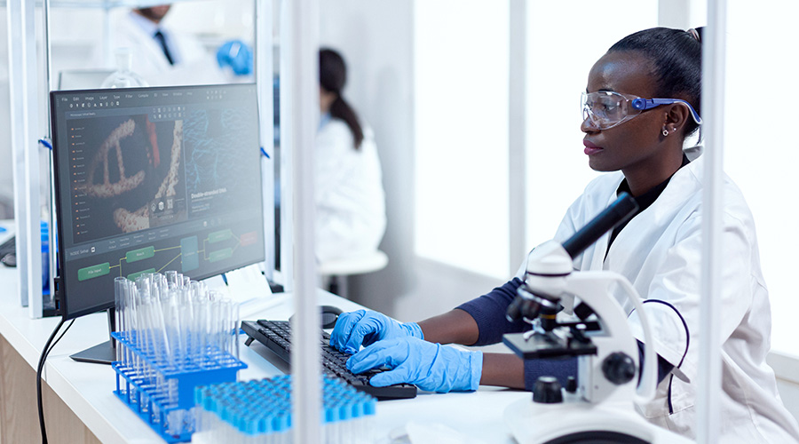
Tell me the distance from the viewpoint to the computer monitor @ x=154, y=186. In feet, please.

7.5 ft

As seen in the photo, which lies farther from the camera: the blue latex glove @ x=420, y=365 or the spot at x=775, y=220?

the spot at x=775, y=220

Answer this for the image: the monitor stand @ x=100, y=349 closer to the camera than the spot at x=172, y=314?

no

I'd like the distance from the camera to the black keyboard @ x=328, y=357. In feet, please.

7.0 ft

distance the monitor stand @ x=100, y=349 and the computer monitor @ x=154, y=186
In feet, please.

1.1 ft

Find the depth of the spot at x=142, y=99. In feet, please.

7.3 ft

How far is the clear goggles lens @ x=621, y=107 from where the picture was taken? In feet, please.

7.6 ft

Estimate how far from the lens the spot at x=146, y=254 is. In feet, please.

7.4 ft

